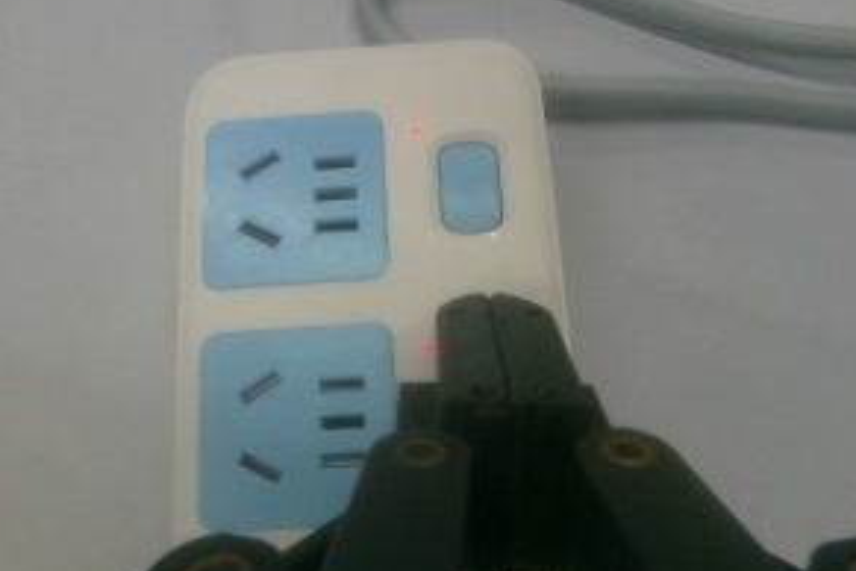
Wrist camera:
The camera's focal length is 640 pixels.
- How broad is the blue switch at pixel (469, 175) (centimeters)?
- About 1.1 cm
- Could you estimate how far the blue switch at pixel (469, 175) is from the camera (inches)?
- About 4.7 in
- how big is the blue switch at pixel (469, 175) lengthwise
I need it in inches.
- About 0.7 in
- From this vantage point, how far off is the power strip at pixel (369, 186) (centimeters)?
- About 12.0 cm
